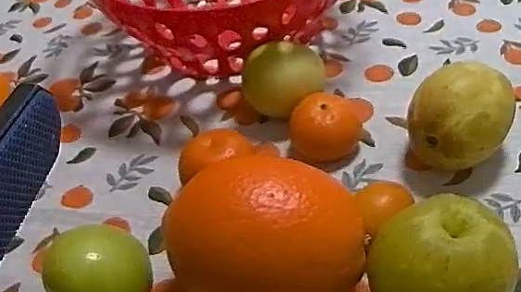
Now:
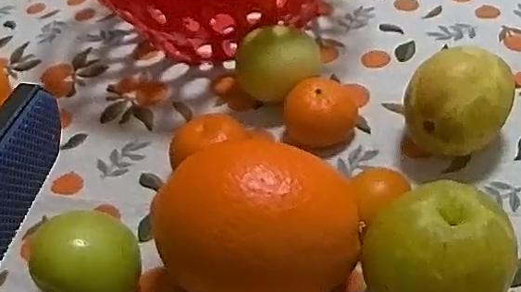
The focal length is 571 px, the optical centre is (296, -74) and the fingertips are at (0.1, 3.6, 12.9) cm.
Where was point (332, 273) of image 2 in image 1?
[338, 284]
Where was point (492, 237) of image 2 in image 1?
[493, 248]
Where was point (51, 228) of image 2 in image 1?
[63, 242]
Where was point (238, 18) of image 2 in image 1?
[244, 33]
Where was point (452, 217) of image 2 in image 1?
[454, 230]
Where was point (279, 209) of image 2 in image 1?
[287, 223]
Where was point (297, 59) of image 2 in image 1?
[302, 74]
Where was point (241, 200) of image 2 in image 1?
[249, 215]
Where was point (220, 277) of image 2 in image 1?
[229, 289]
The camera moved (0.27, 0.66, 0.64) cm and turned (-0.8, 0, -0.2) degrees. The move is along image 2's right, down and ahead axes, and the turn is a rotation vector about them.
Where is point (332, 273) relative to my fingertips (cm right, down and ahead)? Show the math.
Same point in image 1: (338, 284)
Lens distortion: too large to triangulate
Depth by eye ≈ 19.3 cm
Right of the camera ≈ 1.4 cm
Down from the camera ≈ 13.5 cm
Offset = (right, down, depth) - fingertips = (1.4, 13.5, 19.3) - (0.1, 3.6, 12.9) = (1.3, 9.9, 6.4) cm
Would the fingertips close on that exact spot? no
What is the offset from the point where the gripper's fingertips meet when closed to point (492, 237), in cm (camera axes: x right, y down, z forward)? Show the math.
Same point in image 1: (493, 248)
Lens distortion: too large to triangulate
Depth by eye ≈ 17.7 cm
Right of the camera ≈ 7.2 cm
Down from the camera ≈ 11.3 cm
Offset = (right, down, depth) - fingertips = (7.2, 11.3, 17.7) - (0.1, 3.6, 12.9) = (7.1, 7.7, 4.8) cm
Would the fingertips close on that exact spot? no
